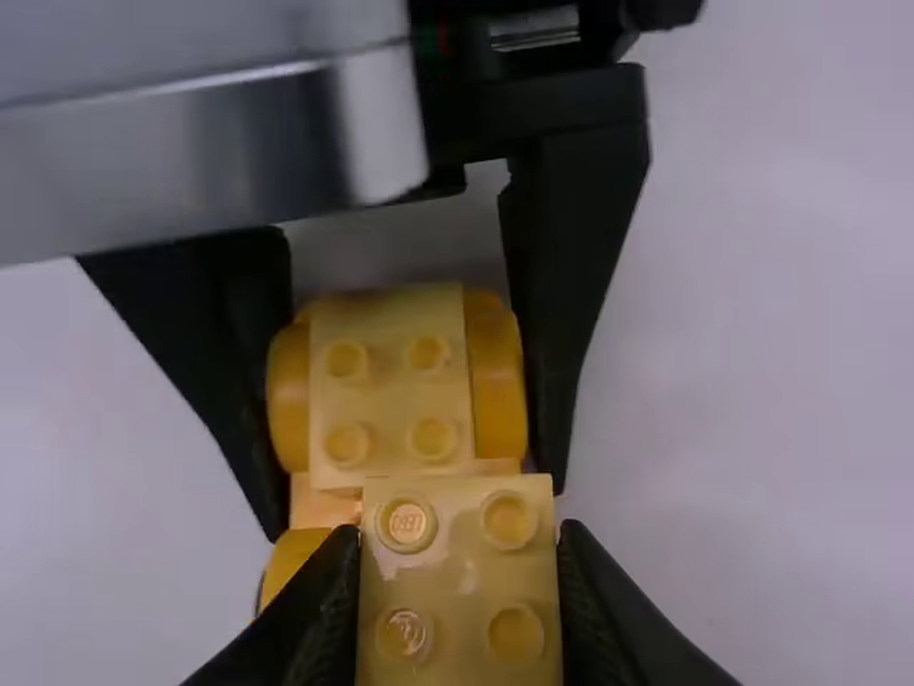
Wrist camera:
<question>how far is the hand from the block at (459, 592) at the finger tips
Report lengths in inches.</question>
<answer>about 0.3 in</answer>
